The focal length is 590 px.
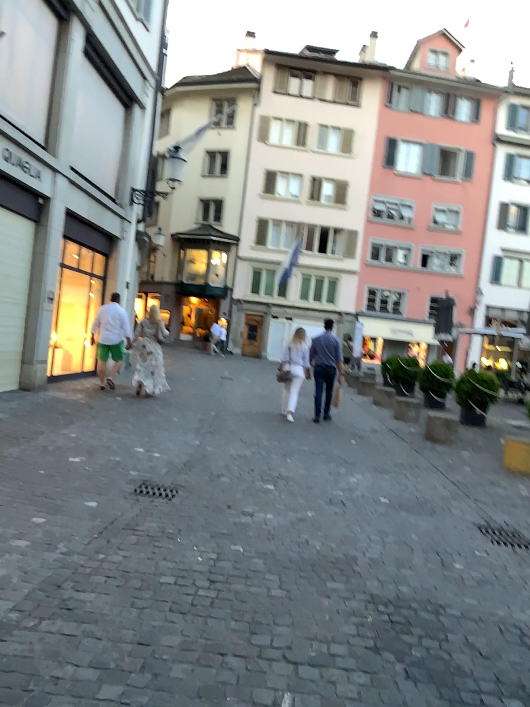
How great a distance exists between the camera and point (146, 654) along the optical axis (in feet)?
7.97

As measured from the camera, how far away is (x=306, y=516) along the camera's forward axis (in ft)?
15.1

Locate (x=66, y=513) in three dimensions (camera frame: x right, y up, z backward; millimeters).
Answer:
(-1371, -1164, -4059)

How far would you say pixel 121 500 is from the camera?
4516 millimetres

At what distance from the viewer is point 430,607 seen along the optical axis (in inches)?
126

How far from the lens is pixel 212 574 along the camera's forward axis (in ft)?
10.8

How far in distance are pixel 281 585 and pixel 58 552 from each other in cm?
131

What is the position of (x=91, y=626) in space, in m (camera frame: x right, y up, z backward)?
(-0.77, -1.25, -2.60)

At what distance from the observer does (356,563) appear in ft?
12.2

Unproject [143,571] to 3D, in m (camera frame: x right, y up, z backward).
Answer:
(-0.66, -1.24, -3.23)

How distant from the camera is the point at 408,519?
4922 millimetres

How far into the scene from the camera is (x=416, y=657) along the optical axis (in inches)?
104

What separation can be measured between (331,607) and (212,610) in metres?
0.63

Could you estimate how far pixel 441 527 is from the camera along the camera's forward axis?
4.86 meters
